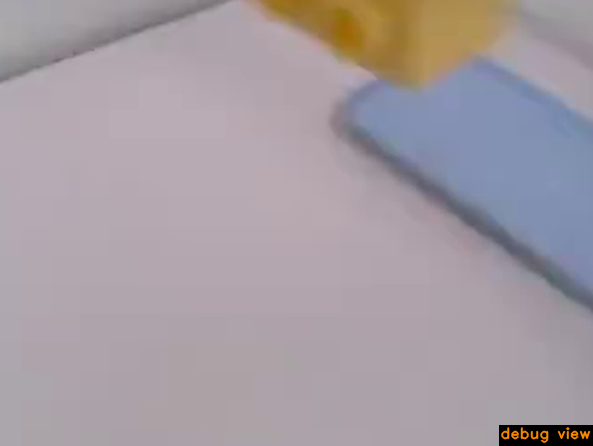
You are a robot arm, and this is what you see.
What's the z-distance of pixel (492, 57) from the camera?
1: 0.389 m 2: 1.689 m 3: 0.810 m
3: 0.810 m
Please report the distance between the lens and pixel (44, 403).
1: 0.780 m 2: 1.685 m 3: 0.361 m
3: 0.361 m
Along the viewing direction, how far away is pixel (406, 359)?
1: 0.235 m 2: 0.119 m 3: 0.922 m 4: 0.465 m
4: 0.465 m
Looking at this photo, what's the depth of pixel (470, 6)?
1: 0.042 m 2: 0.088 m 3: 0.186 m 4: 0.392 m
2: 0.088 m
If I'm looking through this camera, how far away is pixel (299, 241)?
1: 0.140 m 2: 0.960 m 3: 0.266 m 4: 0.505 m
4: 0.505 m
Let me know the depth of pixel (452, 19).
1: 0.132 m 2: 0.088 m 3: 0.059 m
2: 0.088 m
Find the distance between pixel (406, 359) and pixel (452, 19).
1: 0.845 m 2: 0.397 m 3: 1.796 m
2: 0.397 m
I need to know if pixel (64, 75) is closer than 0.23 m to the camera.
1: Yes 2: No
2: No
